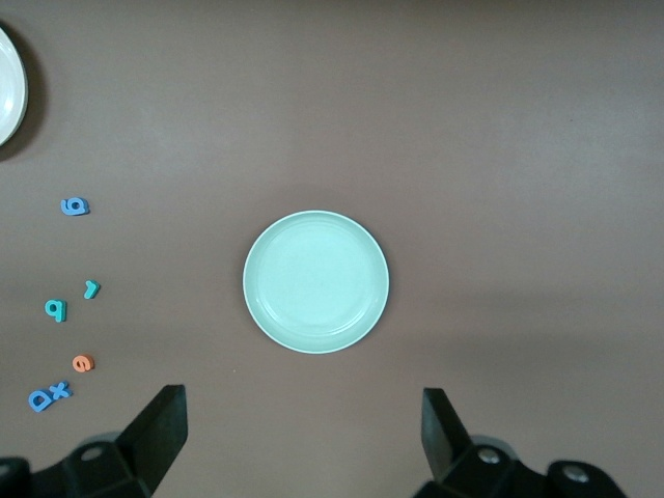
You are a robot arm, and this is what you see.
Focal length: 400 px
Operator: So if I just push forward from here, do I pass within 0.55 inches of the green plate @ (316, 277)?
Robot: nope
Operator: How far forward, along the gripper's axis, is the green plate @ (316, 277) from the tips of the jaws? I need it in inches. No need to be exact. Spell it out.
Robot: sixteen inches
